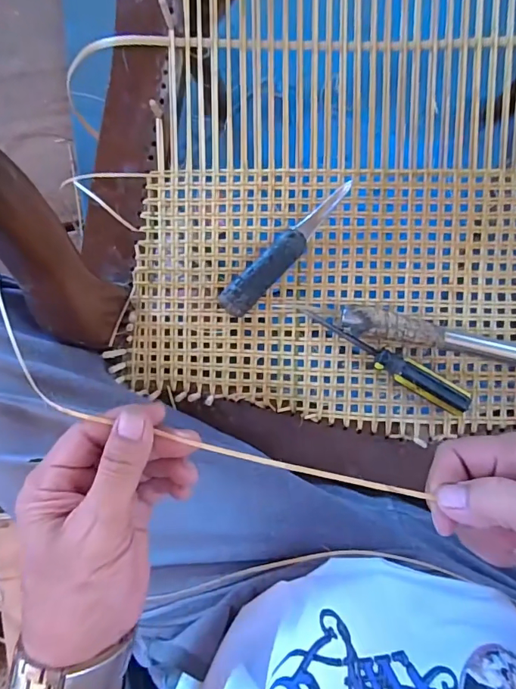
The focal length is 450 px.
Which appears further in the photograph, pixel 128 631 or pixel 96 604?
pixel 128 631

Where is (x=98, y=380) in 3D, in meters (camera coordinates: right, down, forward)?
(-0.128, 0.029, 0.361)

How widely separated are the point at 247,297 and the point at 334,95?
189 millimetres

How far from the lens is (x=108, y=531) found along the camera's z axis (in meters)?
0.229

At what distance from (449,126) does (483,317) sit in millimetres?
166

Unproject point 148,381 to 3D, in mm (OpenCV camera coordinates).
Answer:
(-103, 34, 420)

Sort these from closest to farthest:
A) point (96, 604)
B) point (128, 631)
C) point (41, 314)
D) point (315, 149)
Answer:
point (96, 604)
point (128, 631)
point (41, 314)
point (315, 149)

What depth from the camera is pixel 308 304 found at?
1.324 ft

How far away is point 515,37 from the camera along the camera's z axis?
369 mm

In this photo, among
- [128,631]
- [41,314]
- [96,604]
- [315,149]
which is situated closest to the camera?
[96,604]

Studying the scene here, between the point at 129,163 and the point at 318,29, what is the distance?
0.657 ft

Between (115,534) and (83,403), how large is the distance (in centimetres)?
13.4

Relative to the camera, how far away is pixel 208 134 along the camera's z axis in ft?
1.306

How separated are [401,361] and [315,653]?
226mm

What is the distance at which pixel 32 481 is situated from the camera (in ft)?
0.818

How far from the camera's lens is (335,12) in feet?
1.247

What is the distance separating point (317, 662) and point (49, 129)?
912 millimetres

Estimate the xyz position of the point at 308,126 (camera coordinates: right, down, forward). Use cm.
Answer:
(4.4, -19.0, 39.0)

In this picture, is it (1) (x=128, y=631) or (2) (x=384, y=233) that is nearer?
(1) (x=128, y=631)

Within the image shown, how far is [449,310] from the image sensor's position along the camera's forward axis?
39.5cm

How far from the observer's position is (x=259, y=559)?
350mm

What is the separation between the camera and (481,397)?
40.0 cm

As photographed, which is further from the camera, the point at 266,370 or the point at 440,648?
the point at 266,370
